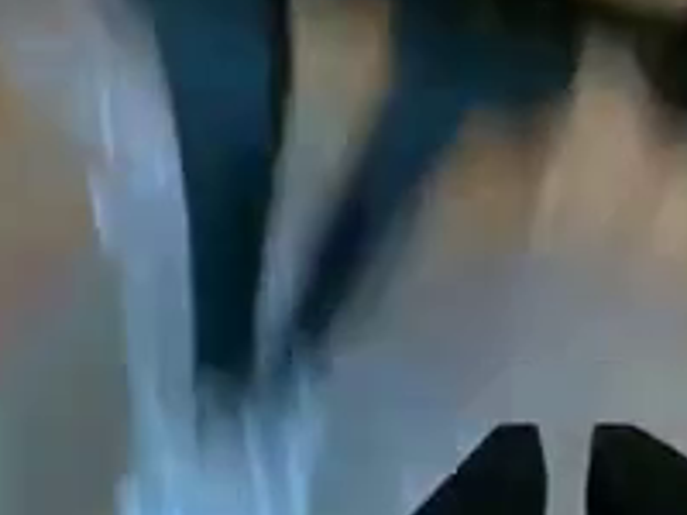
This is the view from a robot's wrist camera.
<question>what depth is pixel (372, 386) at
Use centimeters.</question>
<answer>32.0cm, roughly.</answer>
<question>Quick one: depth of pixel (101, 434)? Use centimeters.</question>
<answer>It's roughly 31.5cm from the lens.</answer>
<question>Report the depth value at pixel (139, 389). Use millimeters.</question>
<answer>Close to 322mm.</answer>
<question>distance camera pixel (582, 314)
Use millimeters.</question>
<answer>Close to 331mm.</answer>
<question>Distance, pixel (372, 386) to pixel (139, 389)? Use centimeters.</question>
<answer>The distance is about 6.6cm.</answer>
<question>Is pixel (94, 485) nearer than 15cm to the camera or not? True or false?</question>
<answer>False.</answer>
